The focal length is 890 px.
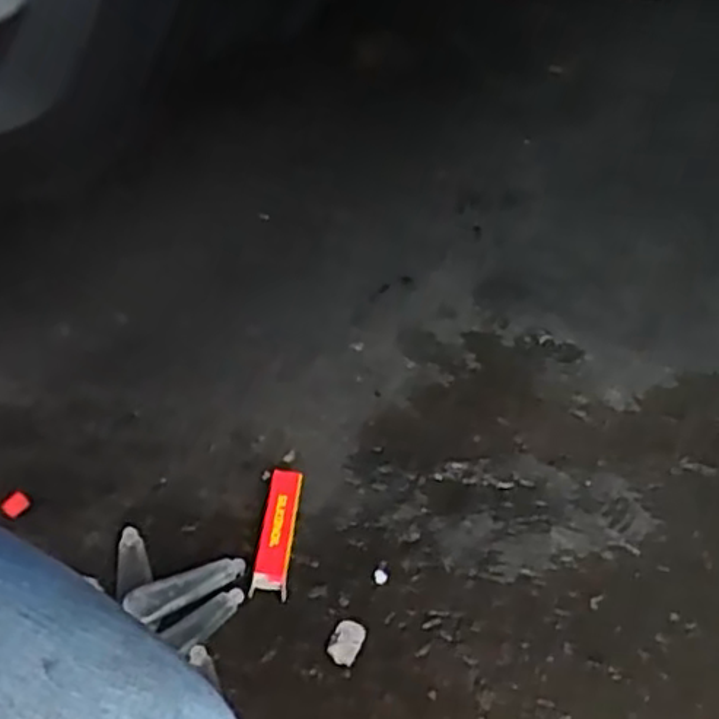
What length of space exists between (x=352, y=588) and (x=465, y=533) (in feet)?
0.385

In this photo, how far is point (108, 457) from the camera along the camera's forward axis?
2.658ft

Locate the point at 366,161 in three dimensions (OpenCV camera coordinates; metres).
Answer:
(0.011, -0.284, 1.280)

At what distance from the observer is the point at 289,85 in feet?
4.166

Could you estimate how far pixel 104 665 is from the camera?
0.255m

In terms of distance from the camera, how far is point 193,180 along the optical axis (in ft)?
3.803

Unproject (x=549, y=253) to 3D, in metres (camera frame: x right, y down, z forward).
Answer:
(0.237, -0.133, 1.104)

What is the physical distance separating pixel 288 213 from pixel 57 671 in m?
0.920

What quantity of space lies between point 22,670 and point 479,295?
0.828m

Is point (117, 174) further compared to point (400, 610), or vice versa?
point (117, 174)

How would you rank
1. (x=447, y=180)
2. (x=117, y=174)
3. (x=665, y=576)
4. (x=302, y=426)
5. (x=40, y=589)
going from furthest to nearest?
(x=447, y=180), (x=117, y=174), (x=302, y=426), (x=665, y=576), (x=40, y=589)

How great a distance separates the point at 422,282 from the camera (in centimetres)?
102.4

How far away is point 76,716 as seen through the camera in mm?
239

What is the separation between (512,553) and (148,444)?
34.0 centimetres

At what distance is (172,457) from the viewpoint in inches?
31.26

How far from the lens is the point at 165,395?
0.850 m

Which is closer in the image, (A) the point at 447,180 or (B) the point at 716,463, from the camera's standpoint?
(B) the point at 716,463

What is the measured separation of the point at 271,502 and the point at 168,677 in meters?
0.476

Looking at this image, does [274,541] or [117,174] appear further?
[117,174]

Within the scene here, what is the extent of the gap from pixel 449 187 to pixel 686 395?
50.1 cm

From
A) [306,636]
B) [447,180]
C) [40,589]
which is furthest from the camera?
[447,180]

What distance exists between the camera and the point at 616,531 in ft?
2.538

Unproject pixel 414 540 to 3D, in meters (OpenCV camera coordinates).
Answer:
(0.047, 0.153, 0.742)
